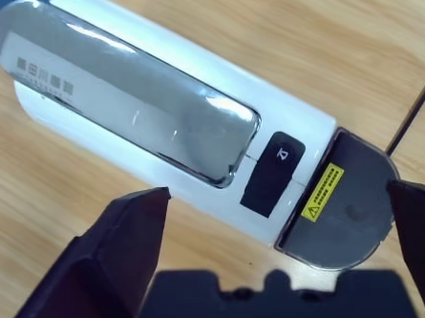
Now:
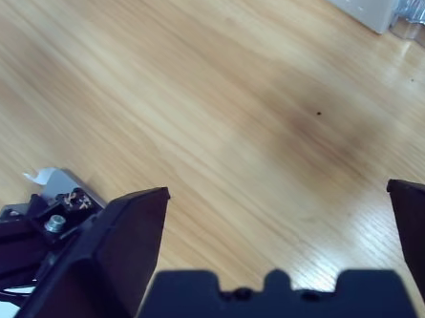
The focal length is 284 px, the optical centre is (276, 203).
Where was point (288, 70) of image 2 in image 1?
[226, 241]
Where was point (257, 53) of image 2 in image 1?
[204, 233]
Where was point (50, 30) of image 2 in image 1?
[48, 223]
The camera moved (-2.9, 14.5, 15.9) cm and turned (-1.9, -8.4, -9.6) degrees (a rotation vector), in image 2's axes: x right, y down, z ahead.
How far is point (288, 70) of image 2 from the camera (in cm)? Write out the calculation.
In image 1: (226, 241)
Lens distortion: small
Corrected for the turn = (226, 241) rotated by (1.9, 8.4, 9.6) degrees = (263, 226)
Parallax in y = 226 - 70 = 156 px
Pixels from centre = 226 - 203 = 23 px
Depth = (focal length * move down - pixels from centre * move ahead) / parallax = (284 * 14.5 - 23 * 15.9) / 156 = (4118 - 365.7) / 156 = 3752.3 / 156 = 24.1 cm
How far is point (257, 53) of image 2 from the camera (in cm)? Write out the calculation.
In image 1: (204, 233)
Lens distortion: small
Corrected for the turn = (204, 233) rotated by (1.9, 8.4, 9.6) degrees = (244, 214)
Parallax in y = 214 - 53 = 161 px
Pixels from centre = 214 - 203 = 11 px
Depth = (focal length * move down - pixels from centre * move ahead) / parallax = (284 * 14.5 - 11 * 15.9) / 161 = (4118 - 174.9) / 161 = 3943.1 / 161 = 24.5 cm
